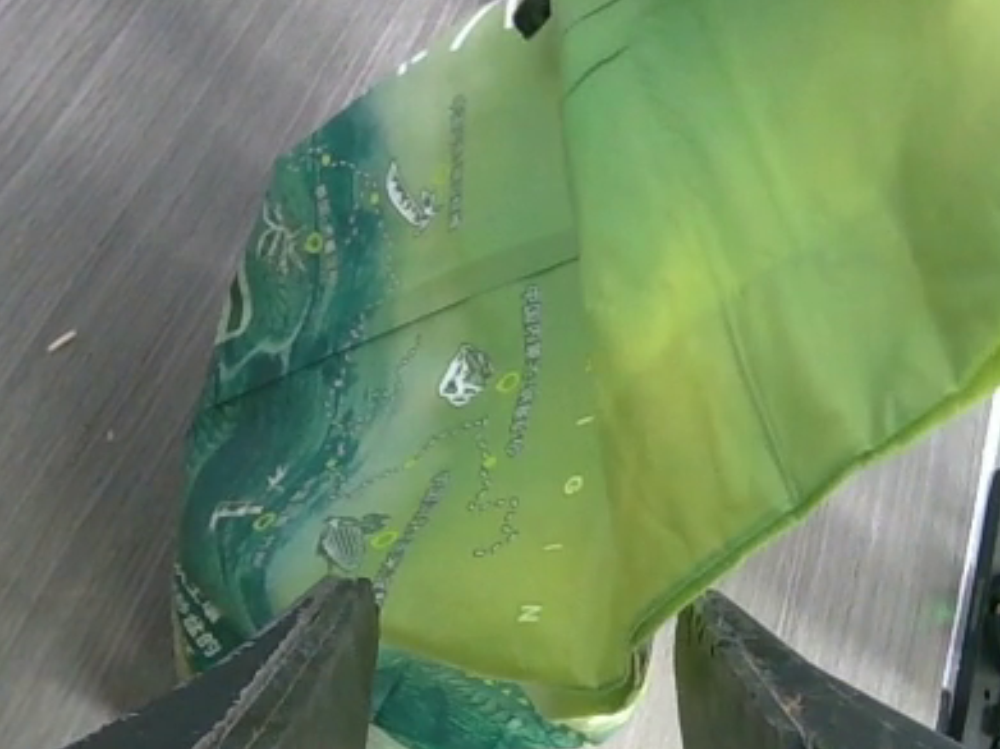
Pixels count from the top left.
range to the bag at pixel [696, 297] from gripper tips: 5 centimetres
